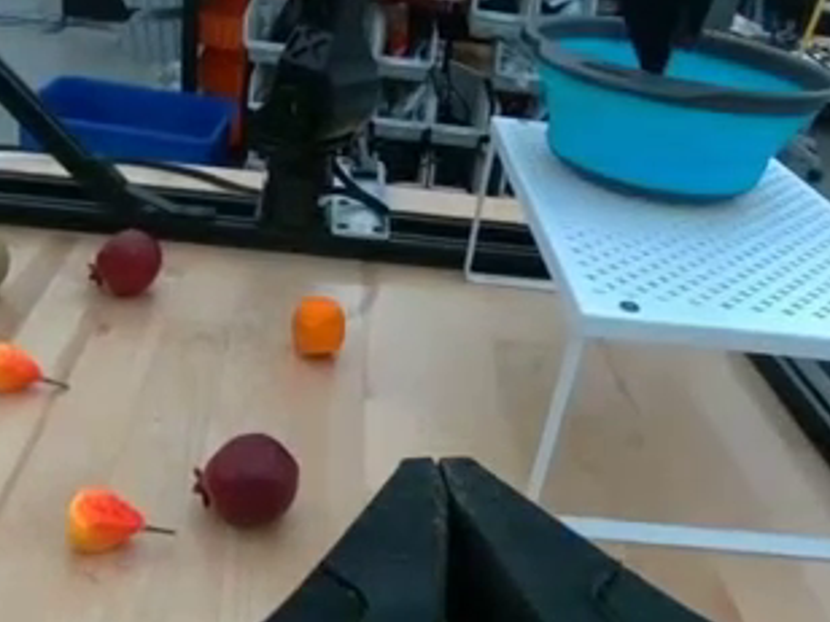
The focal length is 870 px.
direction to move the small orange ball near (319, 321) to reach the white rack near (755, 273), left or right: right
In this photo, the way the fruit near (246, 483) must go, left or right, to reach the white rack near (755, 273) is right.
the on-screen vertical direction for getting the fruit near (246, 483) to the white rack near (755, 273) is up
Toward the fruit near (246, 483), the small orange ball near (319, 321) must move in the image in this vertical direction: down.
